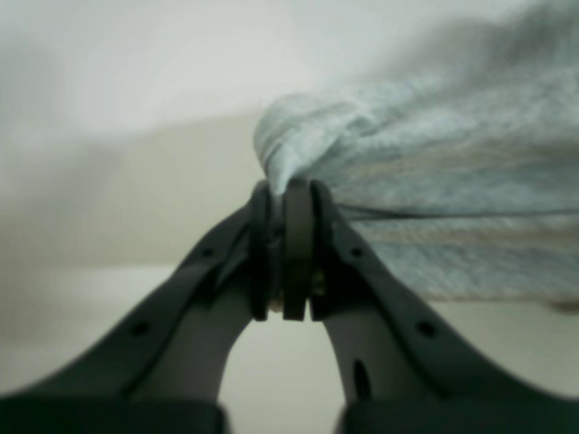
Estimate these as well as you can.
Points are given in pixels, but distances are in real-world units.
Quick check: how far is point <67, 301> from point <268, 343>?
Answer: 137 mm
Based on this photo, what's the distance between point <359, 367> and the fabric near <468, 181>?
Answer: 120 mm
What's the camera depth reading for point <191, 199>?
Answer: 208 mm
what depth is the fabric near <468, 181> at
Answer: 161 mm
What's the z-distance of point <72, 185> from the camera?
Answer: 211 mm
